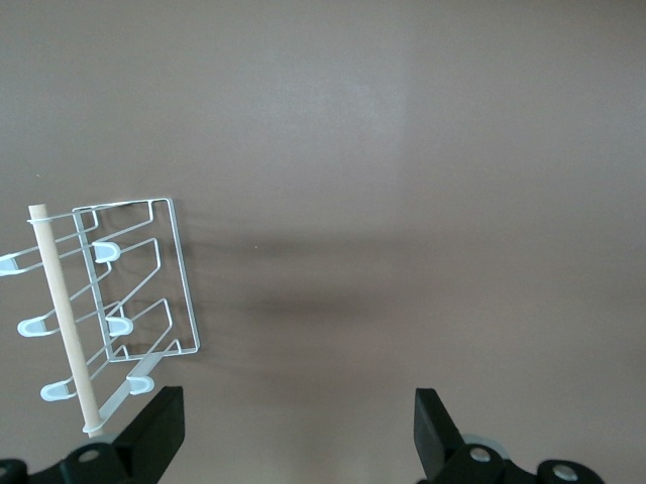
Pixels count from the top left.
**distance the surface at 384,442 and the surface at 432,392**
21.4 in

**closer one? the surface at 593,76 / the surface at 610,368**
The surface at 593,76

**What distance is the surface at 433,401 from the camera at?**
5.3 in

